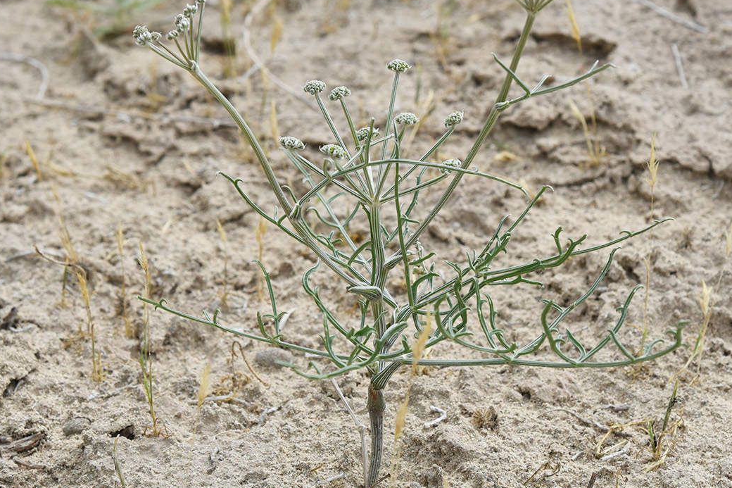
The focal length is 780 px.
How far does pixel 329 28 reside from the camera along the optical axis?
3593mm

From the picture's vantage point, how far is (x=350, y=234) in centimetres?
264

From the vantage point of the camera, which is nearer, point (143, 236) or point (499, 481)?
point (499, 481)

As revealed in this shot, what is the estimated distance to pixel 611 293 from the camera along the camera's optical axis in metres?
2.34

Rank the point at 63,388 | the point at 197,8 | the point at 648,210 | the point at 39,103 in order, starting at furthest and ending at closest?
the point at 39,103
the point at 648,210
the point at 63,388
the point at 197,8

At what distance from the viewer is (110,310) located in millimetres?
2426

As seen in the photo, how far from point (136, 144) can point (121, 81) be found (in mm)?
414

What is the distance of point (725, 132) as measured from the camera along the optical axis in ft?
9.19

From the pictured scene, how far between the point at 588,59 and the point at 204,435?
87.6 inches

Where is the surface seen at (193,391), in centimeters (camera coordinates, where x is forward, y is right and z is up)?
(216, -47, -41)

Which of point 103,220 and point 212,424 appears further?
point 103,220

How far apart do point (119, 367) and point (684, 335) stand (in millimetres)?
1637

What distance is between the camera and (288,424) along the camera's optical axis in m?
2.04

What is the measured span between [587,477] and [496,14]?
7.70 ft

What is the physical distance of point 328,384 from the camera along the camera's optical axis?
215 centimetres

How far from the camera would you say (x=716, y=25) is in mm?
3236

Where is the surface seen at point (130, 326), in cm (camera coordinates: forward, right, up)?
(232, -70, -24)

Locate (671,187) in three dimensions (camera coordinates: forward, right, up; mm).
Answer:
(2680, 1064, 196)

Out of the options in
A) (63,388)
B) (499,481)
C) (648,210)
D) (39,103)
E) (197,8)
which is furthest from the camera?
(39,103)

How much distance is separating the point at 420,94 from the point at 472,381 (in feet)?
4.66

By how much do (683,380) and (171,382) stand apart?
55.5 inches

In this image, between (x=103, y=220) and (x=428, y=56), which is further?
(x=428, y=56)

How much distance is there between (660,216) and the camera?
8.57ft
